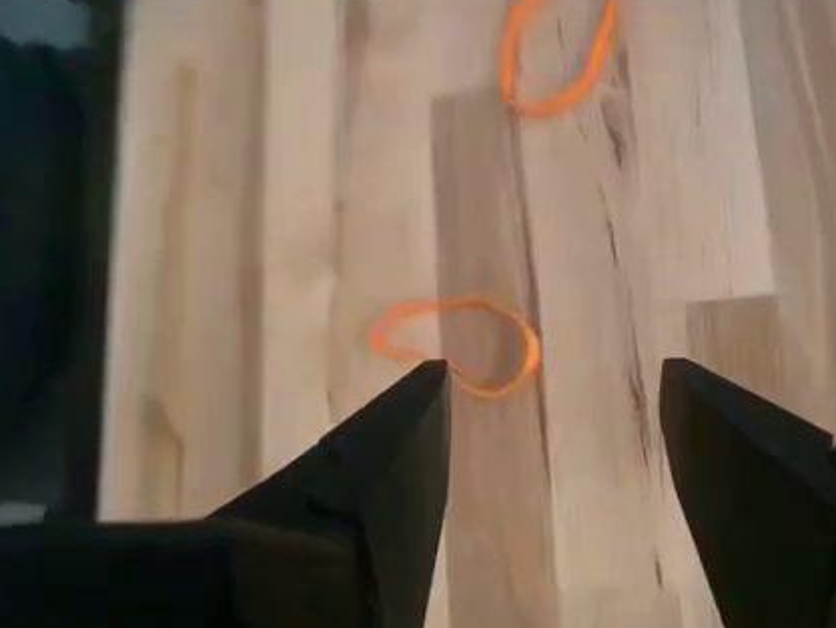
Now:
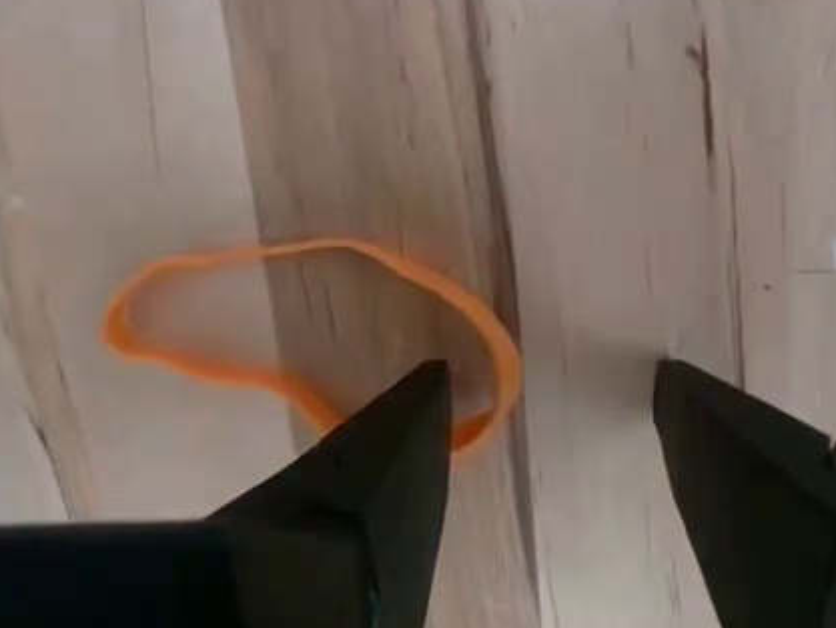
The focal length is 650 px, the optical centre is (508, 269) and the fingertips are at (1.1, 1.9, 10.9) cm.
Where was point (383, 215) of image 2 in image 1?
[488, 287]
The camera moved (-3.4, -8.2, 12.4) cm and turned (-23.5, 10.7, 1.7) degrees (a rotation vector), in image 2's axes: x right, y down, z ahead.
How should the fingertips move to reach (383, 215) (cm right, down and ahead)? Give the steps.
In image 1: (488, 287)
Lens distortion: small
Without the rotation = (488, 287) rotated by (23.5, -10.7, -1.7) degrees = (352, 6)
Disparity in y = 6 − 215 = -209 px
Pixels from centre = 6 − 269 = -263 px
Depth = (focal length × move down − pixels from centre × move ahead) / disparity = (650 × (-8.2) − (-263) × 12.4) / (-209) = (-5330 − (-3261.2)) / (-209) = -2068.8 / (-209) = 9.9 cm
Right of the camera = (x − centre x) × depth / focal length = (383 − 508) × 9.9 / 650 = -1.9 cm
Down from the camera = (y − centre y) × depth / focal length = (215 − 269) × 9.9 / 650 = -0.8 cm
From the fingertips = (right, down, depth) − fingertips = (-1.9, -0.8, 9.9) − (1.1, 1.9, 10.9) = (-3.0, -2.7, -1.0) cm
Between the fingers? no
